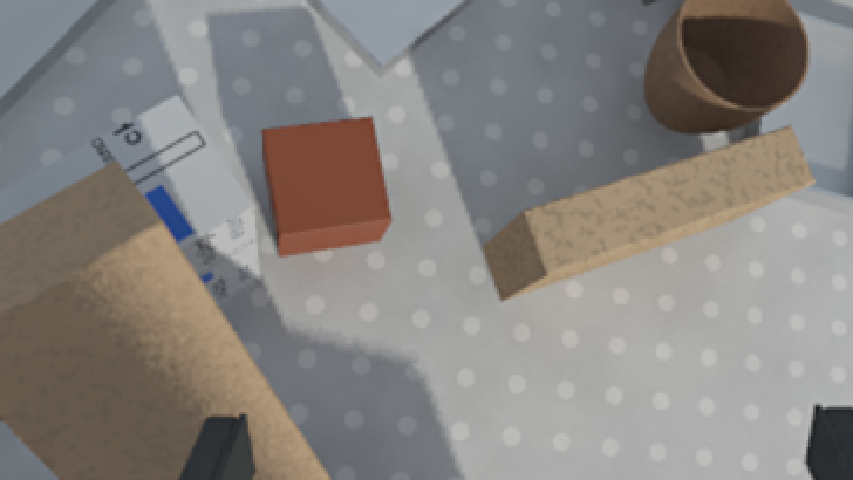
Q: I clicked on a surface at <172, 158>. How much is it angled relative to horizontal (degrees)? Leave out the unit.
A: 0
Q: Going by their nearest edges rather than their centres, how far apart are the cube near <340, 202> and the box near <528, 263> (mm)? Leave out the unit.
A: 36
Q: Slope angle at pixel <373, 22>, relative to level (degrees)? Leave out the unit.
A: 0
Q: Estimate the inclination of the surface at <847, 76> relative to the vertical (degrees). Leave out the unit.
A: 90
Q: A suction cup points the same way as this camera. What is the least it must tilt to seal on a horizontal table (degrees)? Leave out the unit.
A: 15
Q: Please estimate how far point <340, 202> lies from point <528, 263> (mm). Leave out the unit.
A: 62
